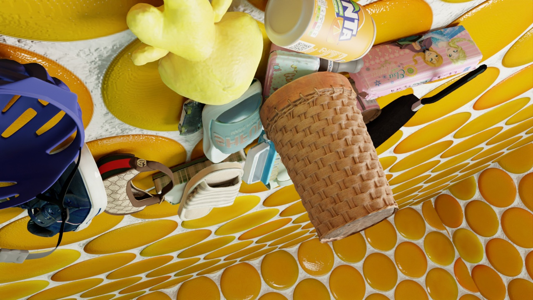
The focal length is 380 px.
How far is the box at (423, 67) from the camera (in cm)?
67.6
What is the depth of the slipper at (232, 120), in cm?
64.1
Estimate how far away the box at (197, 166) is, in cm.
84.4
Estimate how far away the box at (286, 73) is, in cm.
62.1
